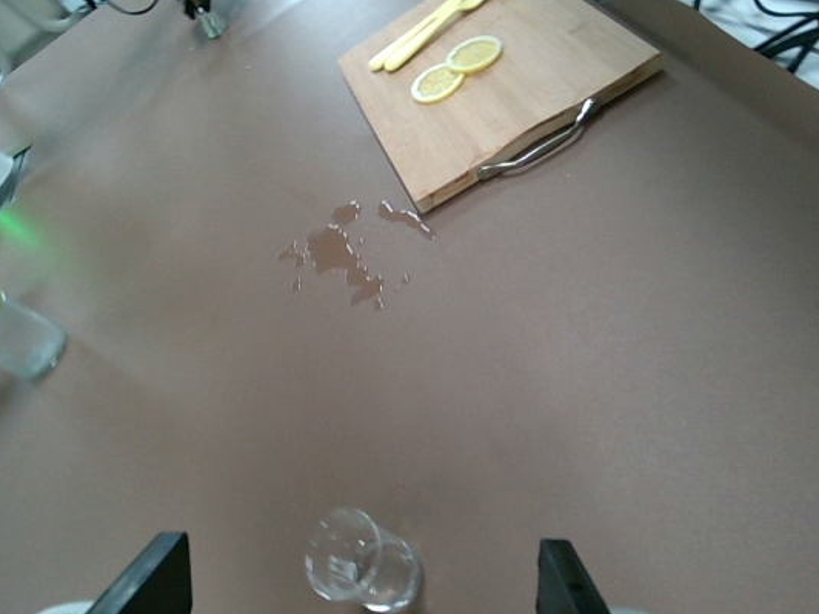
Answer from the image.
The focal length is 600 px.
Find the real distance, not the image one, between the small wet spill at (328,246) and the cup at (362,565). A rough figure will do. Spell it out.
Three hundred ten millimetres
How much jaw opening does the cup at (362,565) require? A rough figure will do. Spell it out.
Forty-seven millimetres
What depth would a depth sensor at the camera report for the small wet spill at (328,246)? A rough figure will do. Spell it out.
Five hundred seventy-five millimetres
